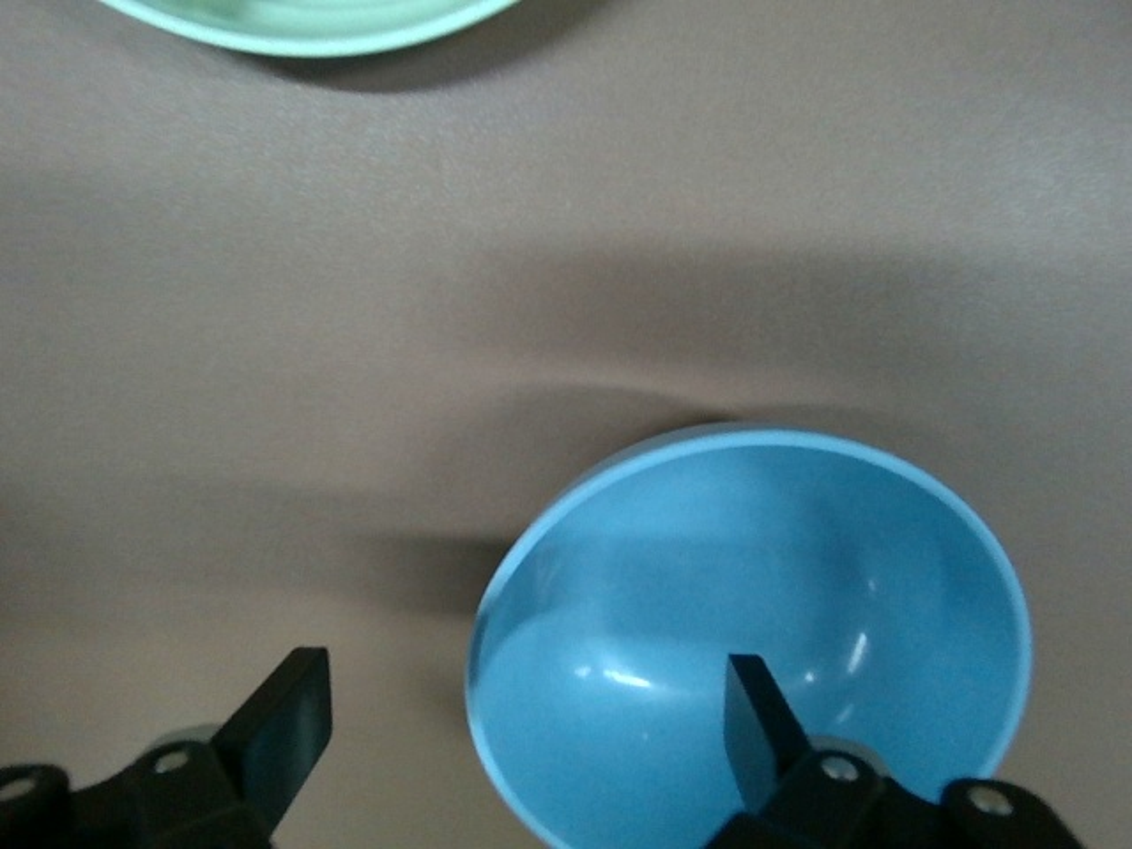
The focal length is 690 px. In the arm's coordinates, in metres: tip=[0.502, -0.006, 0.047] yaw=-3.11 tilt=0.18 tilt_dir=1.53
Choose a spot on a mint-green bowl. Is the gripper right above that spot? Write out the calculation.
Mint-green bowl: pixel (273, 27)
Spot straight below the gripper: (537, 609)
Error right in the image ~ -0.055 m
Error up in the image ~ 0.152 m
Image right, in the arm's axes = (cos(yaw), sin(yaw)) = (cos(-3.11), sin(-3.11)) = (-1.000, -0.032)
Image up, in the arm's axes = (-sin(yaw), cos(yaw)) = (0.032, -1.000)
Move = error right * image right + error up * image up = -0.055 * (-1.000, -0.032) + 0.152 * (0.032, -1.000) = (0.060, -0.150) m
Target = tip + move = (0.502, -0.006) + (0.060, -0.150) = (0.562, -0.156) m
Length of the move = sqrt(0.060**2 + (-0.150)**2) = 0.162 m
Lined up (within 0.02 m)? 0.162 >= 0.02, so no
